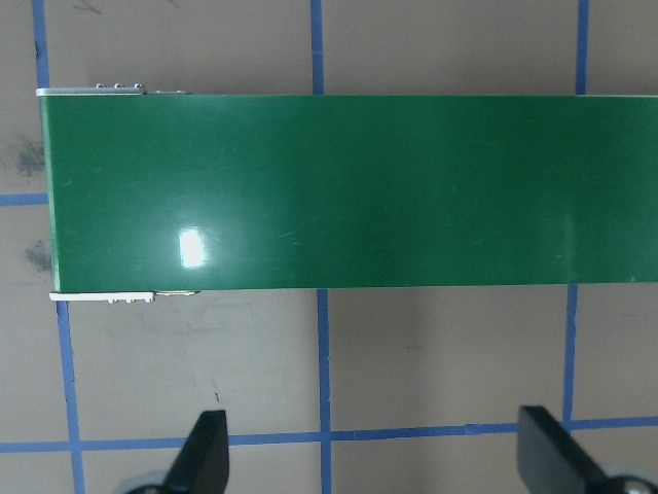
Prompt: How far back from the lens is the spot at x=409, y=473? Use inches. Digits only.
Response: 18.6

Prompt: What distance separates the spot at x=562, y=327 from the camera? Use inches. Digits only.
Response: 18.2

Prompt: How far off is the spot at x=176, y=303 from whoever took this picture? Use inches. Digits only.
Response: 17.5

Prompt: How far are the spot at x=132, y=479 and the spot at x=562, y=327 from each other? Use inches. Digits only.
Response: 17.5

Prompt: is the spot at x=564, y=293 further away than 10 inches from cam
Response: Yes.

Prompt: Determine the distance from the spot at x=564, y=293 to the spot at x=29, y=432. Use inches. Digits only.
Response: 20.9

